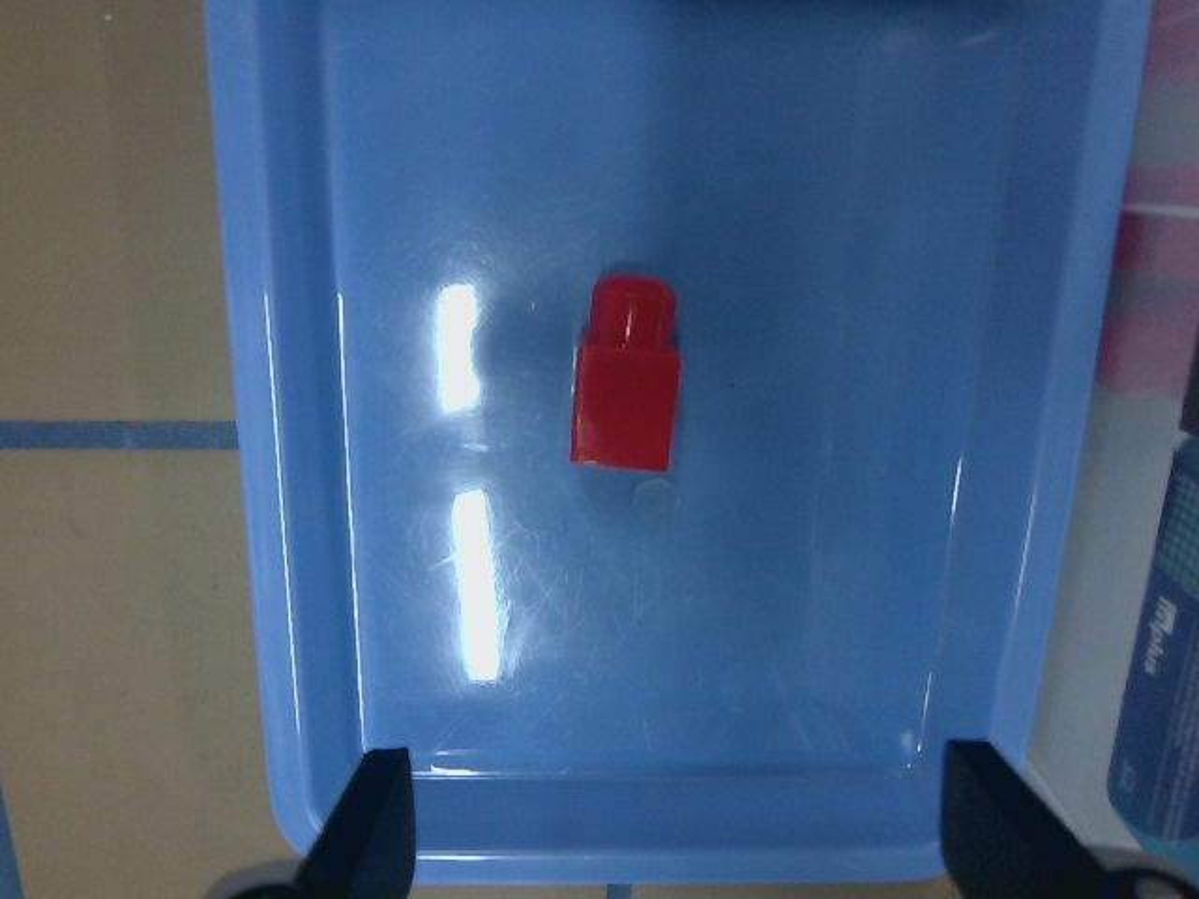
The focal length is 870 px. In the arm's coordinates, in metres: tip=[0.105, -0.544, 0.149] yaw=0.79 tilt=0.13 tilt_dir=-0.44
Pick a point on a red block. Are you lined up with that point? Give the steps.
Red block: at (626, 373)
Where the gripper would land: (622, 513)
Gap right in the image ≈ 0.000 m
Gap up in the image ≈ 0.055 m
Image right, in the arm's axes = (cos(yaw), sin(yaw)) = (cos(0.79), sin(0.79)) = (0.704, 0.710)
Image up, in the arm's axes = (-sin(yaw), cos(yaw)) = (-0.710, 0.704)
Move = gap right * image right + gap up * image up = 0.000 * (0.704, 0.710) + 0.055 * (-0.710, 0.704) = (-0.039, 0.039) m
Target = tip + move = (0.105, -0.544) + (-0.039, 0.039) = (0.066, -0.505) m
Length of the move = sqrt((-0.039)^2 + 0.039^2) = 0.055 m
Lined up (within 0.02 m)? 0.055 >= 0.02, so no
